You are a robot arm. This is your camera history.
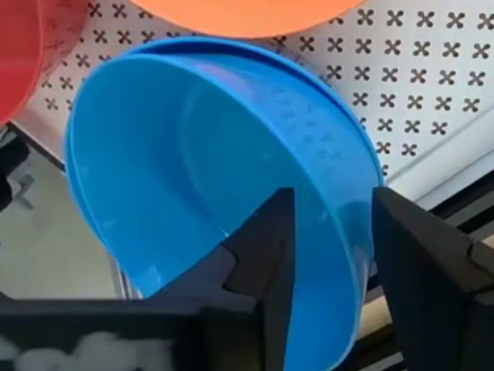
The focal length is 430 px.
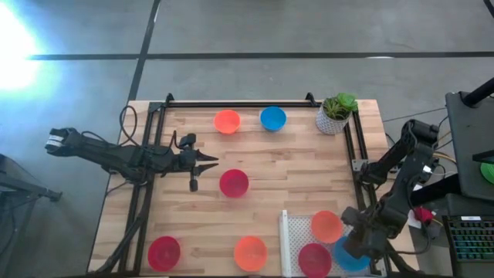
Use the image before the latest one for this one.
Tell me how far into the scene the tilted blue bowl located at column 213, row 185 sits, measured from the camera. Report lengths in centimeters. 18 centimeters
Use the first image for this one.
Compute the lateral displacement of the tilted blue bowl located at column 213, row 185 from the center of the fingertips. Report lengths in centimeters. 5 centimeters left
